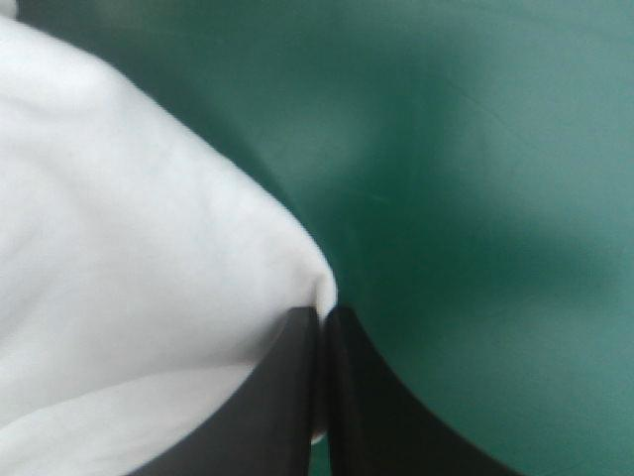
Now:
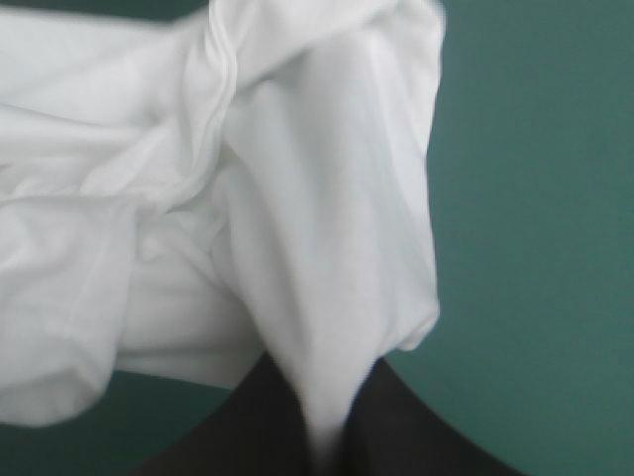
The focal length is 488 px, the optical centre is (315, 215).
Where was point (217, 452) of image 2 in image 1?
on the gripper
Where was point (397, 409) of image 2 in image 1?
on the gripper
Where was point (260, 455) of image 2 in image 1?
on the gripper
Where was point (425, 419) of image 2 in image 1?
on the gripper
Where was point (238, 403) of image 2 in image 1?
on the gripper
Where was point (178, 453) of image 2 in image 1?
on the gripper
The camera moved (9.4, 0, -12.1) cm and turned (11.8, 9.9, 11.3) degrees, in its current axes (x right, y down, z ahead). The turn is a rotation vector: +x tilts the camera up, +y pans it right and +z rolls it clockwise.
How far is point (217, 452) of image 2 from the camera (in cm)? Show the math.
Same point in image 1: it moves with the camera, so can't triangulate
Depth by eye ≈ 6.3 cm
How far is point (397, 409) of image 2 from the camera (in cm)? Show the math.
Same point in image 1: it moves with the camera, so can't triangulate
Depth by eye ≈ 7.7 cm
